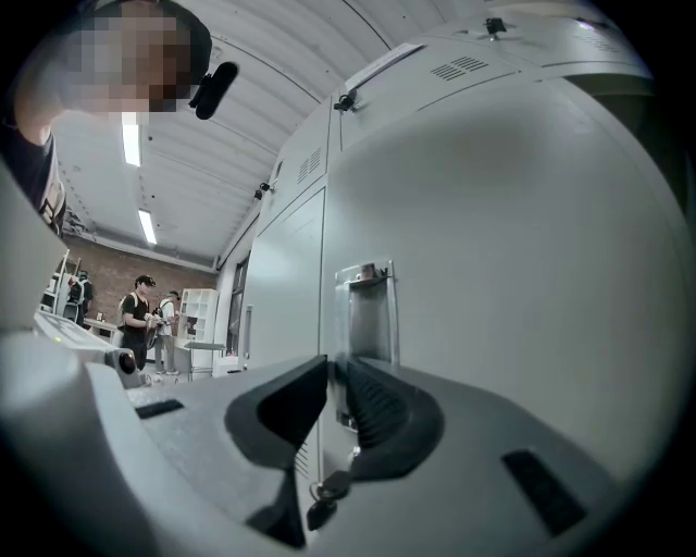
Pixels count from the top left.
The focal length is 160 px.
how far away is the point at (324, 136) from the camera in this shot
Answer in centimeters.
Looks like 26.6 centimeters.
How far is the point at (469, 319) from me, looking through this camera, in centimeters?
Looks like 7.3 centimeters.
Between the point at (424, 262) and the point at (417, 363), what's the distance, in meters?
My estimate is 0.069 meters.
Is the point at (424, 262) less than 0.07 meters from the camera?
no
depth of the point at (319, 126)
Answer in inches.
Roughly 12.2 inches from the viewpoint.
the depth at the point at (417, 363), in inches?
Its depth is about 3.9 inches.
